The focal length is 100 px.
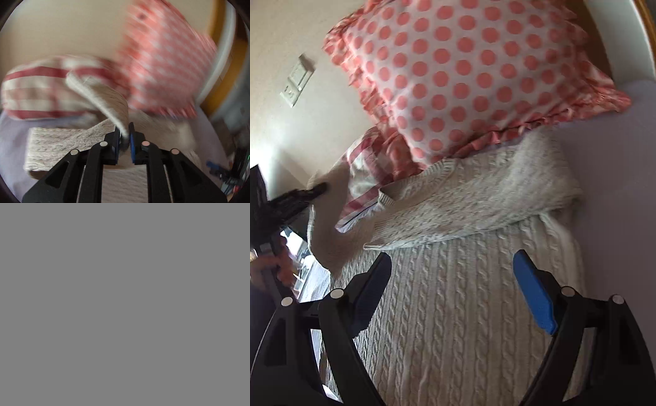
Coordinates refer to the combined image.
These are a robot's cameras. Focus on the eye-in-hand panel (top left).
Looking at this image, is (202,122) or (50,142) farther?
(202,122)

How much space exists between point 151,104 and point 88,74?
20.7 centimetres

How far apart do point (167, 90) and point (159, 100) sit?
4.4 centimetres

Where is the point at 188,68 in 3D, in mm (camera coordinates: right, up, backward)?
(208, 112, -251)

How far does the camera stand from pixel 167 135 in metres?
0.294

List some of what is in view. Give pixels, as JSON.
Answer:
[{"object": "red-and-white striped pillow", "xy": [35, 93]}, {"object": "sweater", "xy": [100, 97]}]

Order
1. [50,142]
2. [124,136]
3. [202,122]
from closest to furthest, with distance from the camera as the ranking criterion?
[124,136], [50,142], [202,122]

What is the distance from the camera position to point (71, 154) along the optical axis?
0.063 m

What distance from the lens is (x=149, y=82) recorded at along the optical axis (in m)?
0.263

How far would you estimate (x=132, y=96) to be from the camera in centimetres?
28.5

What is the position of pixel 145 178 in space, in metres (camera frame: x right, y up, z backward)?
(0.051, -0.190, -0.179)

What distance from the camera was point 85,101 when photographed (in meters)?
0.220

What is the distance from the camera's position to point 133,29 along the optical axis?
22.0cm

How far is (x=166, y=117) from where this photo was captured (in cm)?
36.5

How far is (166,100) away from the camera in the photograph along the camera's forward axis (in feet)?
1.016

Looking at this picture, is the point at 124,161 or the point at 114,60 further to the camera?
the point at 114,60

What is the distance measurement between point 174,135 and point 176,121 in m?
0.086

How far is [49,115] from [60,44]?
0.237m
